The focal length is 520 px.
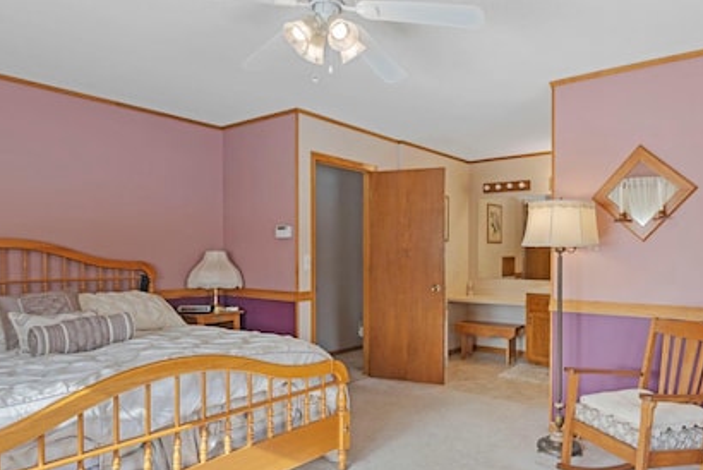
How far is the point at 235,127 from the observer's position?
4.90 m

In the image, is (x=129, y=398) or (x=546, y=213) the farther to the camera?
(x=546, y=213)

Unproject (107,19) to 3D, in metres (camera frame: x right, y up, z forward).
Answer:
(-1.21, 1.07, 2.84)

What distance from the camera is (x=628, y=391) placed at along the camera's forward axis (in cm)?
261

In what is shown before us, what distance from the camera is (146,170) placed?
176 inches

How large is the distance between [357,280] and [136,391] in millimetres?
4148

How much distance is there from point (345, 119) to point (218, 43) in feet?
5.50

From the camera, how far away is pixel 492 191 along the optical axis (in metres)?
6.03

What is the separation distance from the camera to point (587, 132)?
3.27 m

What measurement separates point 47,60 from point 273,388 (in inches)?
97.1

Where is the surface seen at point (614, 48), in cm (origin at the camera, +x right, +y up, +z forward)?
(150, 106, 285)

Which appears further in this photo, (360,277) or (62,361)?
(360,277)

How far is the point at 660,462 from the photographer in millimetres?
2133

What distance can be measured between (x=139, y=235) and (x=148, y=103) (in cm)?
104

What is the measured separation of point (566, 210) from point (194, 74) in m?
2.54

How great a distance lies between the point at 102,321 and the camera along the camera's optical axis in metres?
3.05

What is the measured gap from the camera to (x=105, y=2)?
266 centimetres

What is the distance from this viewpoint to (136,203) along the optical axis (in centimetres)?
441

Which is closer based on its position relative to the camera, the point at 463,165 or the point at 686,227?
the point at 686,227

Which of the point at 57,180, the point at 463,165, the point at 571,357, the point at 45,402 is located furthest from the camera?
the point at 463,165

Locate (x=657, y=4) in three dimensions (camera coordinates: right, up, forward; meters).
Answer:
(1.44, 1.08, 2.35)

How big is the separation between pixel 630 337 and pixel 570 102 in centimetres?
158

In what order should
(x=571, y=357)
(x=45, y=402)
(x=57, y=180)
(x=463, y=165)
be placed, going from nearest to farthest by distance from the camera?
(x=45, y=402), (x=571, y=357), (x=57, y=180), (x=463, y=165)
